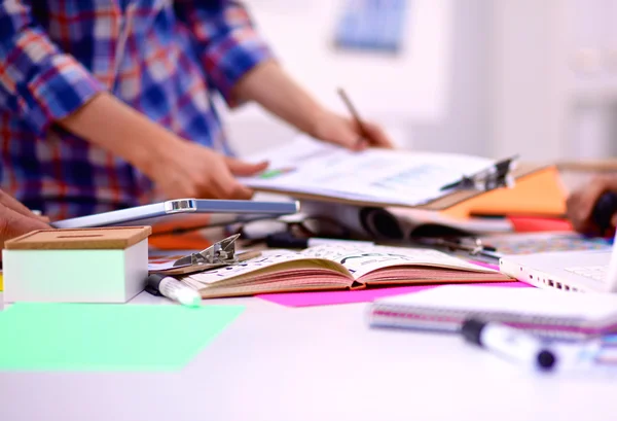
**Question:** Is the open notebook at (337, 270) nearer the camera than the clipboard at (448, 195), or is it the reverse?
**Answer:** open notebook

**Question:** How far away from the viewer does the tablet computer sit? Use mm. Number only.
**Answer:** 886

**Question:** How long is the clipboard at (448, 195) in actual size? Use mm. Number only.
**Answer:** 311

